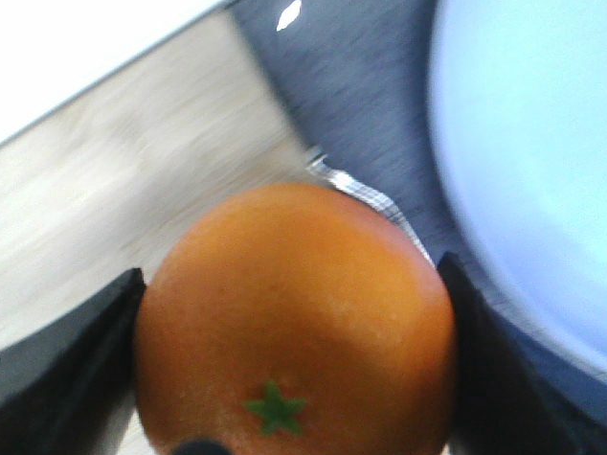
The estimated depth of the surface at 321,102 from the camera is 18.6 centimeters.
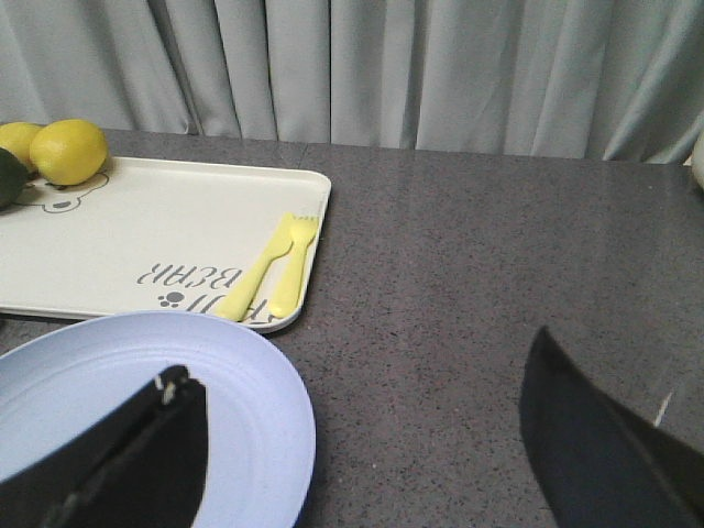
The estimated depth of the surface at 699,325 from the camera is 43.7 centimeters.
